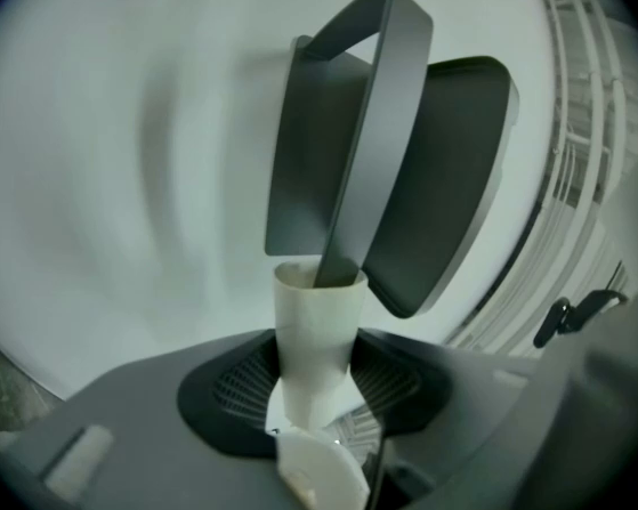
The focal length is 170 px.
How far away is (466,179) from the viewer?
0.067 metres

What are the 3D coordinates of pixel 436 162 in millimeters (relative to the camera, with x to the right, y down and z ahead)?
(67, -51, 79)

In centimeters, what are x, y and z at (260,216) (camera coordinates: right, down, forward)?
(-4.1, -2.7, 11.5)

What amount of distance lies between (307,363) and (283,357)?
14mm

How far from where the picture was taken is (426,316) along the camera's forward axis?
1.257 ft

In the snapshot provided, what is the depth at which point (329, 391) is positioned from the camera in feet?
0.277

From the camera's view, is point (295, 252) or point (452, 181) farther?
point (295, 252)

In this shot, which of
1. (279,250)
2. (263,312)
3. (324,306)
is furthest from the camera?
(263,312)

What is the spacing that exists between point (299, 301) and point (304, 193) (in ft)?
0.269

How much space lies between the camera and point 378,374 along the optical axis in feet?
0.227

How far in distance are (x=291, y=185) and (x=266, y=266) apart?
6.9 centimetres

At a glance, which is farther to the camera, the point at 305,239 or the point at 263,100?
the point at 305,239

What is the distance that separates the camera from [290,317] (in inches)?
2.81

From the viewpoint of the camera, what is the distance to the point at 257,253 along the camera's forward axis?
130 mm

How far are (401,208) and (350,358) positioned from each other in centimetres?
9.7

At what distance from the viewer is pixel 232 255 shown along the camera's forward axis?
0.123m

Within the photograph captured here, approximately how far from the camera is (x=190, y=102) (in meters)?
0.059

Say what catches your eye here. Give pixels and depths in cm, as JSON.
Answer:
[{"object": "core", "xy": [314, 329], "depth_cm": 7.0}]
